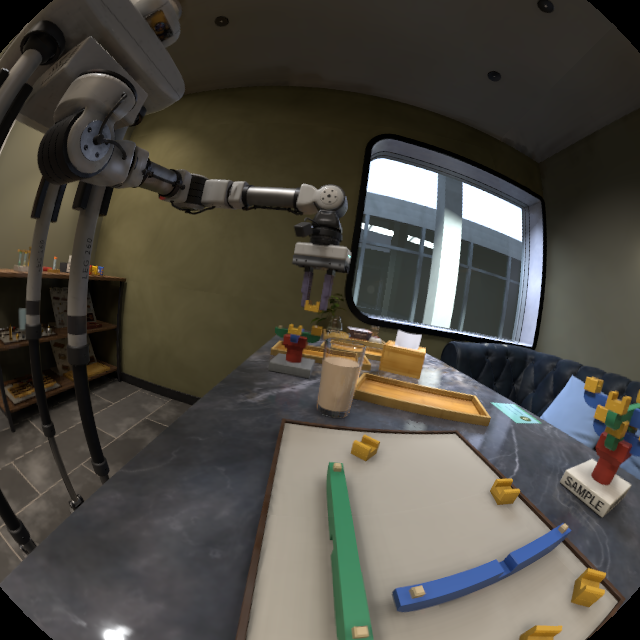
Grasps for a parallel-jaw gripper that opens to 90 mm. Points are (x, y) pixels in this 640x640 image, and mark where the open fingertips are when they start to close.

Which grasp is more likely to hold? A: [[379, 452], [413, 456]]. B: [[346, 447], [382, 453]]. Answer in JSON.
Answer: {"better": "B", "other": "finger_hits_object"}

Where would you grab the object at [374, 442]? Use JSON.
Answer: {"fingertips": [[351, 443], [379, 458]]}

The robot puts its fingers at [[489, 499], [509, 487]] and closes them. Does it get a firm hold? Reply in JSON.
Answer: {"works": true}

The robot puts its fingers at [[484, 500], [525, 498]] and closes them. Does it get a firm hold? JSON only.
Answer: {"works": true}

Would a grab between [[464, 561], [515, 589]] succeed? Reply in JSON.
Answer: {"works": true}

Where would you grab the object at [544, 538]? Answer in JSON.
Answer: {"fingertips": [[487, 559], [506, 588]]}

